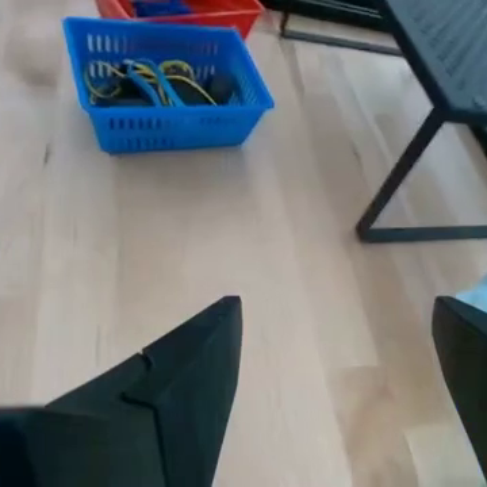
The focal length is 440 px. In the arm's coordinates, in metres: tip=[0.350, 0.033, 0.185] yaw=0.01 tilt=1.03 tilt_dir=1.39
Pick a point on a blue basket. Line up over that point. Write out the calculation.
Blue basket: at (134, 129)
Where the gripper would land: (221, 463)
Offset right in the picture ≈ -0.102 m
Offset up in the picture ≈ 0.227 m
Picture right, in the arm's axes = (cos(yaw), sin(yaw)) = (cos(0.01), sin(0.01)) = (1.000, 0.010)
Picture up, in the arm's axes = (-sin(yaw), cos(yaw)) = (-0.010, 1.000)
Move = offset right · picture right + offset up · picture up = -0.102 · (1.000, 0.010) + 0.227 · (-0.010, 1.000) = (-0.104, 0.226) m
Goal = tip + move = (0.350, 0.033) + (-0.104, 0.226) = (0.246, 0.259) m
Distance to move = √((-0.104)² + 0.226²) = 0.249 m
Lined up before the move (within 0.02 m)? 0.249 ≥ 0.02, so no
